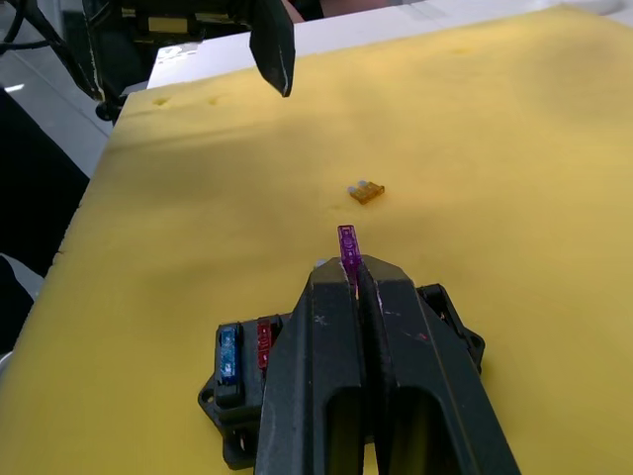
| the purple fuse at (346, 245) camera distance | 10.0 centimeters |
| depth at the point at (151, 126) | 35.1 centimeters |
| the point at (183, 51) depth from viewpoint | 51.7 centimeters |
